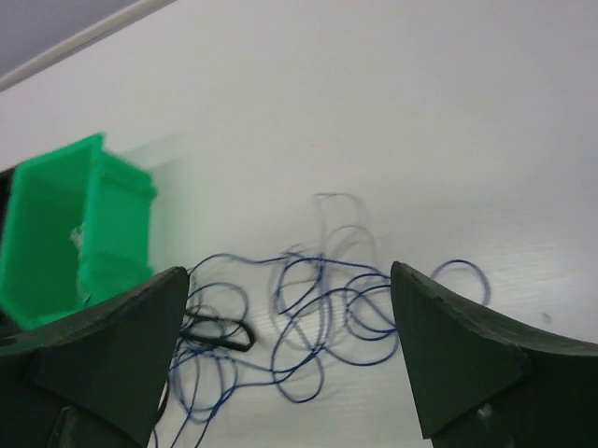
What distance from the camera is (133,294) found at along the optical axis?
0.109 metres

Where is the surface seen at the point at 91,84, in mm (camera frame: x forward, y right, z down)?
(516, -296, -201)

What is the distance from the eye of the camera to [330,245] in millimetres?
307

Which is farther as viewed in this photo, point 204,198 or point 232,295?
point 204,198

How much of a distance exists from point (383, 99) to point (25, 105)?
56.1 centimetres

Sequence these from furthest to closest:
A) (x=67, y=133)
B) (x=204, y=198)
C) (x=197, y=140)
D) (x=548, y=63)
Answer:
(x=67, y=133), (x=197, y=140), (x=204, y=198), (x=548, y=63)

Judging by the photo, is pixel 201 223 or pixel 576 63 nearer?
pixel 576 63

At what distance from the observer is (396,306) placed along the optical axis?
0.471ft

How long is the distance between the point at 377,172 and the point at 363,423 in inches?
7.59

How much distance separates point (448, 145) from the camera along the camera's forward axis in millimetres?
294

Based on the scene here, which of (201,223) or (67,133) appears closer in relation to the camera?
(201,223)

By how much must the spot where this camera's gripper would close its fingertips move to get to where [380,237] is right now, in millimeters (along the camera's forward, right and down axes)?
(144, 69, -11)

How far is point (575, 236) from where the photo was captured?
243 mm

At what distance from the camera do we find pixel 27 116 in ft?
1.827

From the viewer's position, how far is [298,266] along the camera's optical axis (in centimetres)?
31.3

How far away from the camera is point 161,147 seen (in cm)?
42.2

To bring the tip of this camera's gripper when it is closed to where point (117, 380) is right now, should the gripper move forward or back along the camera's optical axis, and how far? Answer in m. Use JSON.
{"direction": "back", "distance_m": 0.056}

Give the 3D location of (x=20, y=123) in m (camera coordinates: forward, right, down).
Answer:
(0.559, -0.430, -0.158)

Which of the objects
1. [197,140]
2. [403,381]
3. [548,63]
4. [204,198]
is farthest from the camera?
[197,140]

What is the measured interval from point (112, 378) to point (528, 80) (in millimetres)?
333

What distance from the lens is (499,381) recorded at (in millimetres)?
69

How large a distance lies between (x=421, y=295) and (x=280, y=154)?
0.263m

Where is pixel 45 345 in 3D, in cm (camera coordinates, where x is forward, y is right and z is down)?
(7.1, -5.0, 2.3)

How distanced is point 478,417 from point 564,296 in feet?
0.676

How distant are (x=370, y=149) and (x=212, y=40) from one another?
0.260m

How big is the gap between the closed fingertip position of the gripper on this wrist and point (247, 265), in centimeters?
18.9

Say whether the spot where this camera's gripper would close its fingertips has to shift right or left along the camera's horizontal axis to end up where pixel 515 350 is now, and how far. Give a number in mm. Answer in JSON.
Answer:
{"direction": "right", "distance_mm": 43}
